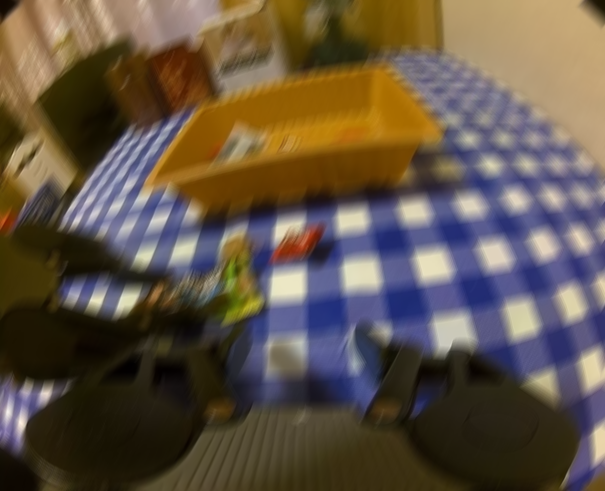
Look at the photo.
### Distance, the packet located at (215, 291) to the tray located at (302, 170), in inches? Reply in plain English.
The estimated distance from the tray located at (302, 170) to the packet located at (215, 291) is 4.9 inches.

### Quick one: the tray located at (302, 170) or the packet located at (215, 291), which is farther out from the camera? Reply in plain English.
Depth comparison of the packet located at (215, 291) and the tray located at (302, 170): the farther is the tray.

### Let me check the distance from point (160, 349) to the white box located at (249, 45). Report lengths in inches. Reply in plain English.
The 3D distance between point (160, 349) and the white box located at (249, 45) comes to 20.2 inches.

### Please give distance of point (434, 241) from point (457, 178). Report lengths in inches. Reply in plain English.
Straight-line distance, point (434, 241) to point (457, 178): 3.5 inches.

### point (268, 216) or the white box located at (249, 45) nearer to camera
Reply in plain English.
Weighing point (268, 216) against the white box located at (249, 45) for camera distance, the nearer is point (268, 216).

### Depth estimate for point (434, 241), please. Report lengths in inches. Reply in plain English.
The camera is separated from point (434, 241) by 7.9 inches.

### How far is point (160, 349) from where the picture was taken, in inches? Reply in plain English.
Looking through the camera, point (160, 349) is about 7.8 inches away.

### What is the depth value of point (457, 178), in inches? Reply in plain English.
Seen from the camera, point (457, 178) lies at a depth of 9.3 inches.

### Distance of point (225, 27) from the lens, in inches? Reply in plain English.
Along the camera's viewing axis, point (225, 27) is 14.6 inches out.

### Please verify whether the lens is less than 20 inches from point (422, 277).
Yes.

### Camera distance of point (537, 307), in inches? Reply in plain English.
Point (537, 307) lies at roughly 5.8 inches from the camera.

